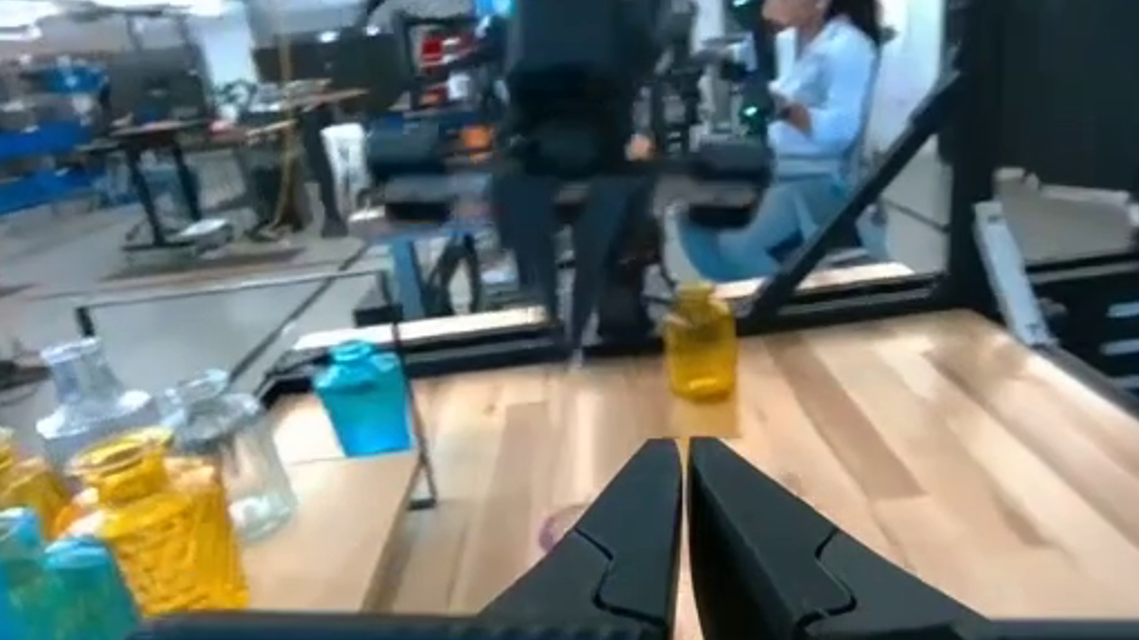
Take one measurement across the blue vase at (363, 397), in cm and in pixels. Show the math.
True span ≈ 6.3 cm
Opposite edges: (323, 403), (405, 392)
Span in pixels = √((405 - 323)² + (403 - 392)²) = 83 px
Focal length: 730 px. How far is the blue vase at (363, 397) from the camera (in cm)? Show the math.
Depth = focal length · true span / span in pixels = 730 · 6.3 / 83 = 55.4 cm
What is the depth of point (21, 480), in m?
0.345
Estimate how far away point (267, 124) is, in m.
4.857
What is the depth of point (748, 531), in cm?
7.4
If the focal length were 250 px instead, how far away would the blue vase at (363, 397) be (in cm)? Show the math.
Depth = focal length · true span / span in pixels = 250 · 6.3 / 83 = 19.0 cm
